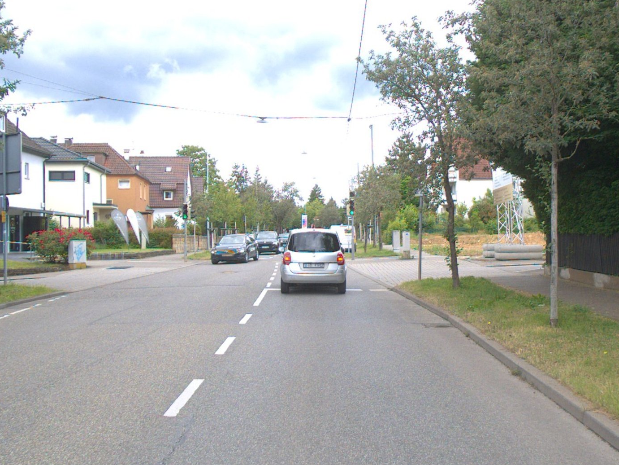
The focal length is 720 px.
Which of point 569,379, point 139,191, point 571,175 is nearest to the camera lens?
point 569,379

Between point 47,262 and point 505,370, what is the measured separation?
1184 inches

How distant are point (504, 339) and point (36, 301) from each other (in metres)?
12.3

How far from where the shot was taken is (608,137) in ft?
44.4

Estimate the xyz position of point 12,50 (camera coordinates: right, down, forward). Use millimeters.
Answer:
(-6195, -3616, 15505)

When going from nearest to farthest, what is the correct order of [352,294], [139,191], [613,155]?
[613,155] → [352,294] → [139,191]

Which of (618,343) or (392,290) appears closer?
(618,343)

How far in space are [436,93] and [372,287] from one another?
20.4ft

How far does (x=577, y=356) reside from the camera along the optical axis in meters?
7.85

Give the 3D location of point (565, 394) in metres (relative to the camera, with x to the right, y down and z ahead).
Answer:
(2.35, 1.41, 6.52)

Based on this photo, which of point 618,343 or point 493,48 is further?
point 493,48

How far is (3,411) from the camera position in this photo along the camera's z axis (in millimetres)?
6408

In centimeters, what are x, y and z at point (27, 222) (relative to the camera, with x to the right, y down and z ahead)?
(-1751, -60, 4602)

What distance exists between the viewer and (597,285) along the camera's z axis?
1619 cm

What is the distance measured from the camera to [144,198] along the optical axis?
7616 cm

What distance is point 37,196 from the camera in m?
48.5

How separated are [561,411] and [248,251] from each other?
32.2 meters

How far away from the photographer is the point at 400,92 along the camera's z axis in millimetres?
16833

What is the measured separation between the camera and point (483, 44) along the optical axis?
31.6ft

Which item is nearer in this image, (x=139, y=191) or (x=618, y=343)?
(x=618, y=343)

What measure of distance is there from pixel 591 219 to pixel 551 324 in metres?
7.04

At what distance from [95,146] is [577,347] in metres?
72.4

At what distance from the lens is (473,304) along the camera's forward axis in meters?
12.9
